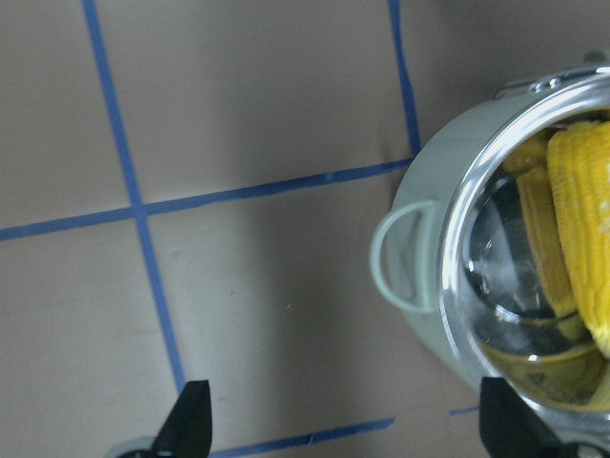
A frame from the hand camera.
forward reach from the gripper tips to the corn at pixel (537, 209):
0.210 m
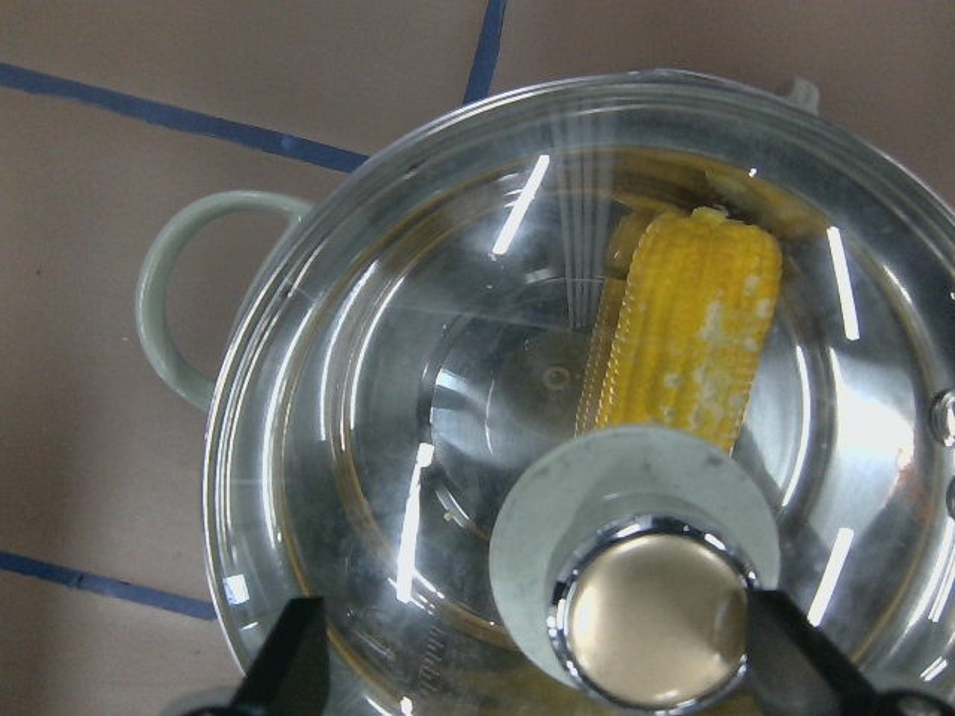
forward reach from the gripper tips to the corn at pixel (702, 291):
0.077 m
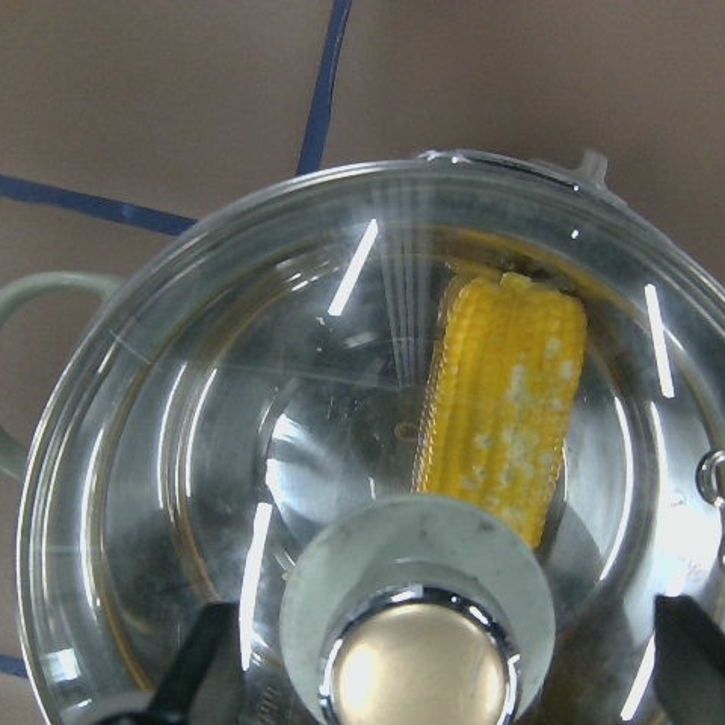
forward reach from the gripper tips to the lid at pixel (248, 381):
0.131 m
